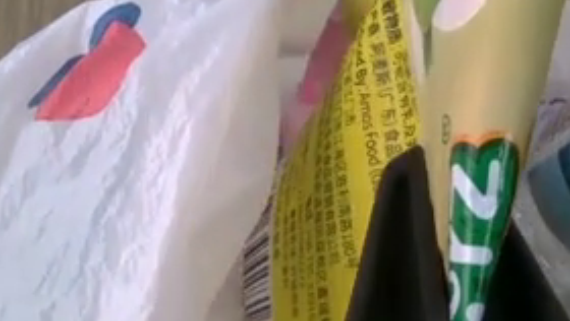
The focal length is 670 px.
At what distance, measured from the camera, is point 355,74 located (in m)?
0.149

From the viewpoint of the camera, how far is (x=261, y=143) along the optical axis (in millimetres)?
152

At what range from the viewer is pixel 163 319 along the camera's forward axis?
131 mm

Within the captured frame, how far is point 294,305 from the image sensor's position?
0.517 feet

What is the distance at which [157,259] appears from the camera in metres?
0.132

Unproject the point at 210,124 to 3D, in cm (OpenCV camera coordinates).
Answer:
(-1.5, -0.7, 14.4)

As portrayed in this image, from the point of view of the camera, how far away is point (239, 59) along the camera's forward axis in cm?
15.0

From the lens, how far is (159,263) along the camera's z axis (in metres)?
0.132

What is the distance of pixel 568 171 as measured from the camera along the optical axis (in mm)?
186

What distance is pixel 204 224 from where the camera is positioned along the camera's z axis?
14.1cm
